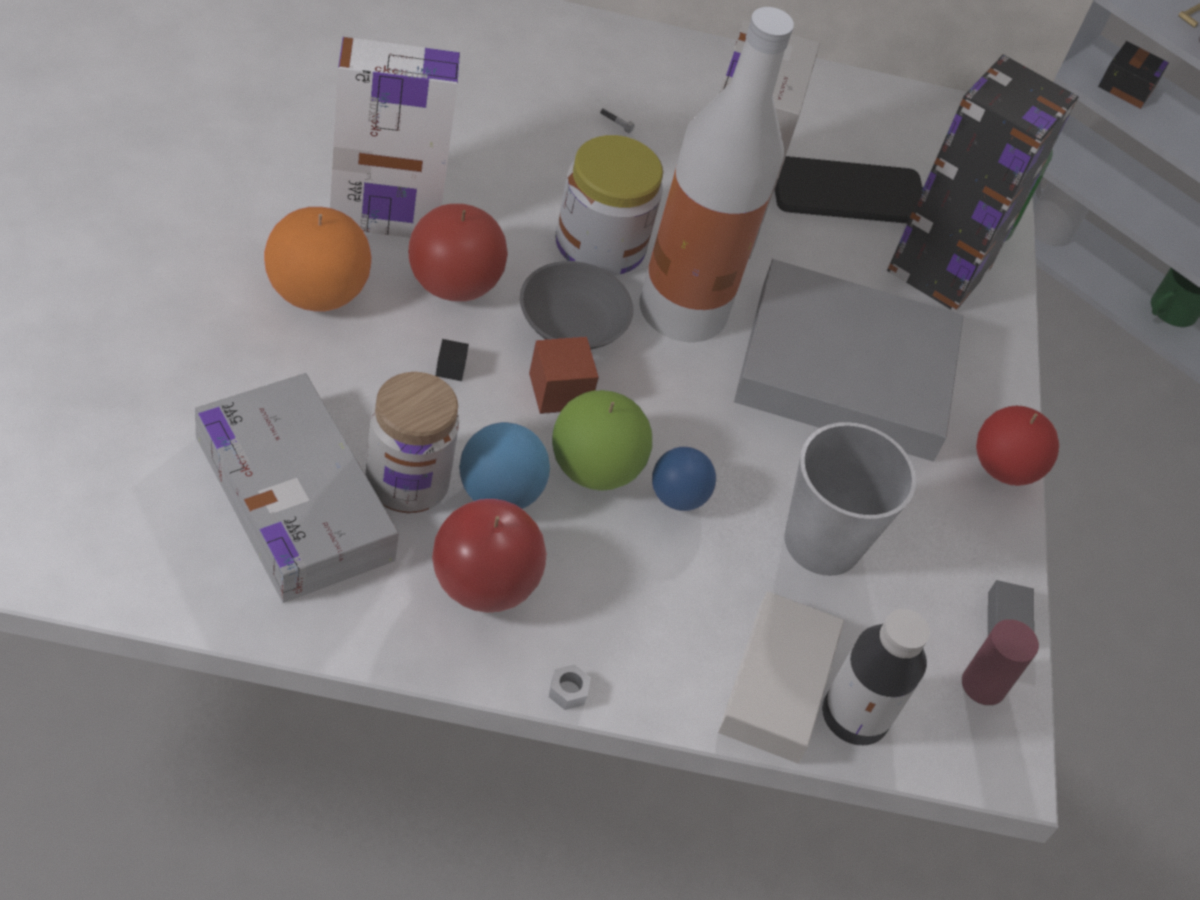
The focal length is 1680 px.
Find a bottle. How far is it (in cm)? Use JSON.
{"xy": [719, 193], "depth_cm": 125.2}
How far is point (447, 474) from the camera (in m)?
1.218
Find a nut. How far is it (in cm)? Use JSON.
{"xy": [572, 677], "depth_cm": 116.7}
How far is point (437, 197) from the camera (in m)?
1.364
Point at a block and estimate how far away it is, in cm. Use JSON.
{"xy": [561, 372], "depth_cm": 128.7}
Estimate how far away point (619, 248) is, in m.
1.381
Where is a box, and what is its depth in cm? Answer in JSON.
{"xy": [391, 133], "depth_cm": 131.0}
